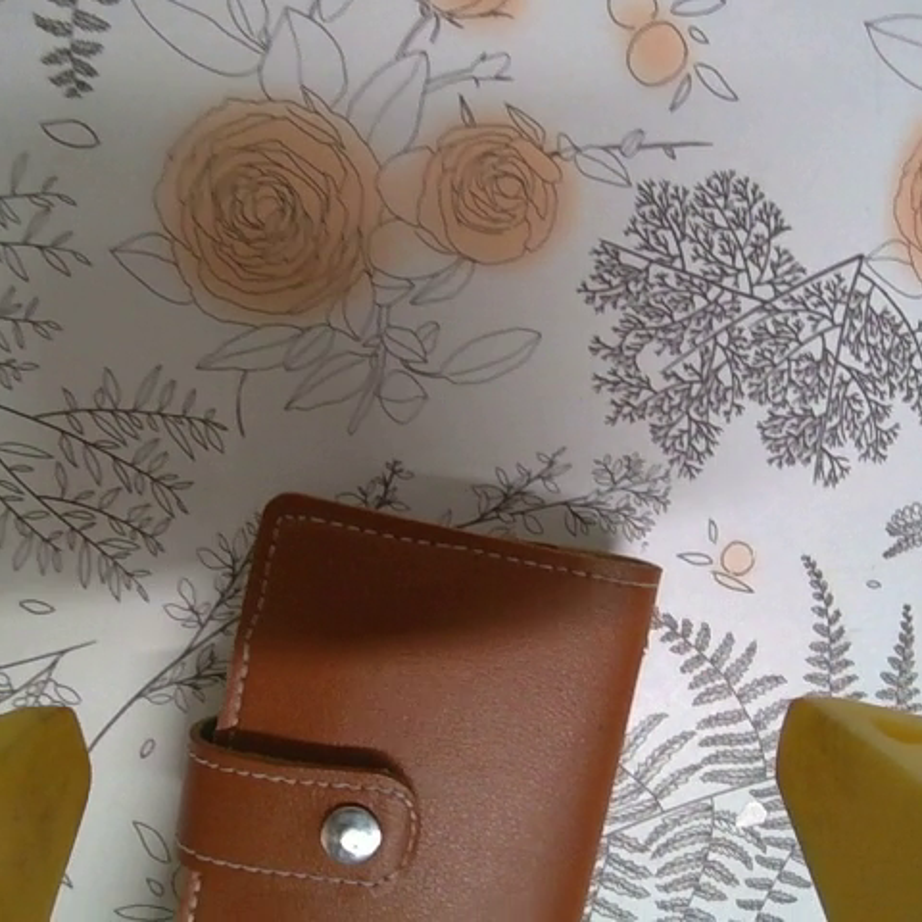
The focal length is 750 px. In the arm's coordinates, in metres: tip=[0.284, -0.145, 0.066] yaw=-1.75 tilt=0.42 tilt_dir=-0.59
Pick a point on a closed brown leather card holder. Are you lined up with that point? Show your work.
Closed brown leather card holder: pixel (440, 654)
Going straight down, the gripper lands at: (395, 651)
Offset right in the picture: about 0.008 m
Offset up in the picture: about -0.002 m
Picture right, in the arm's axes = (cos(yaw), sin(yaw)) = (cos(-1.75), sin(-1.75)) = (-0.178, -0.984)
Picture up, in the arm's axes = (-sin(yaw), cos(yaw)) = (0.984, -0.178)
Move = offset right * picture right + offset up * picture up = 0.008 * (-0.178, -0.984) + (-0.002) * (0.984, -0.178) = (-0.003, -0.008) m
Goal = tip + move = (0.284, -0.145) + (-0.003, -0.008) = (0.281, -0.153) m
Distance to move = sqrt((-0.003)^2 + (-0.008)^2) = 0.009 m
Lined up (within 0.02 m)? 0.009 < 0.02, so yes
